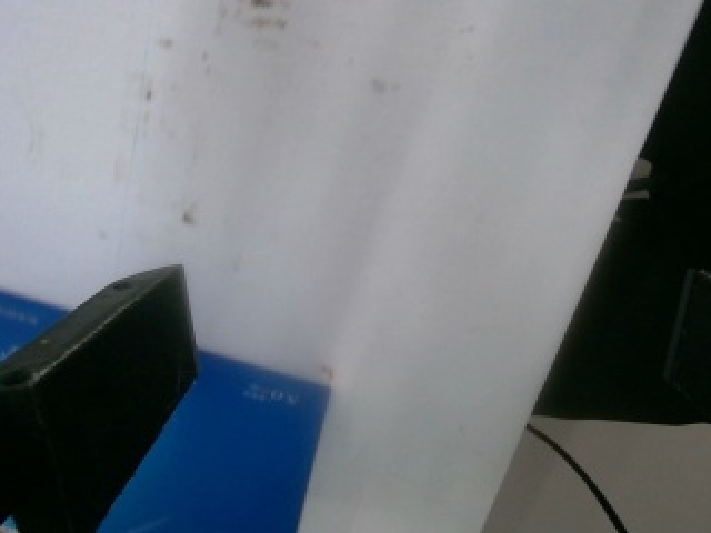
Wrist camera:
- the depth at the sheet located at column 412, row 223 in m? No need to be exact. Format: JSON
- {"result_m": 0.30}
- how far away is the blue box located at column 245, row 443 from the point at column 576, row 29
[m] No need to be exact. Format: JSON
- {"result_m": 0.29}
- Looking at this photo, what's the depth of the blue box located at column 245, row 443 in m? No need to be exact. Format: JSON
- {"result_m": 0.26}
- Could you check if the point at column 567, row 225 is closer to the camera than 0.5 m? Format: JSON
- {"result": true}
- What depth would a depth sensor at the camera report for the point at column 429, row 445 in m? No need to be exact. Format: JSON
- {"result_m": 0.34}
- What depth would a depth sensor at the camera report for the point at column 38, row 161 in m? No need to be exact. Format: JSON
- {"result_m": 0.31}
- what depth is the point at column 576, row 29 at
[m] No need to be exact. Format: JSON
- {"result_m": 0.27}
